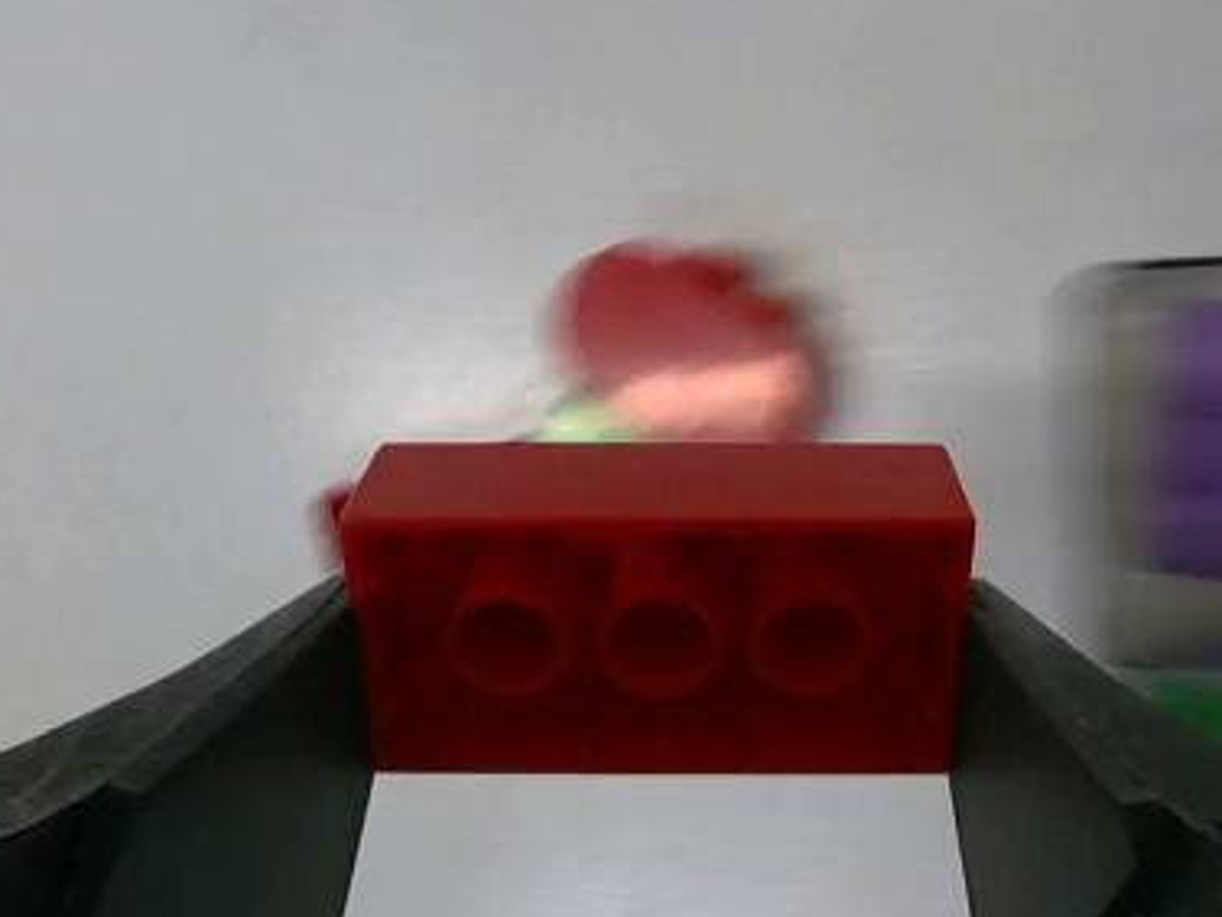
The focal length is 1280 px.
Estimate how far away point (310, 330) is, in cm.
36.4
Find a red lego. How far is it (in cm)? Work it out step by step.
Pixel: (664, 606)
Edge pixels: (355, 608), (963, 608)
Span in the image = 963 - 355 = 608 px
Physical span: about 6.2 cm
Distance = focal length * physical span / span in the image = 1280 * 6.2 / 608 = 13.1 cm
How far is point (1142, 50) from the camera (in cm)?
29.5
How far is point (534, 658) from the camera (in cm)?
13.1
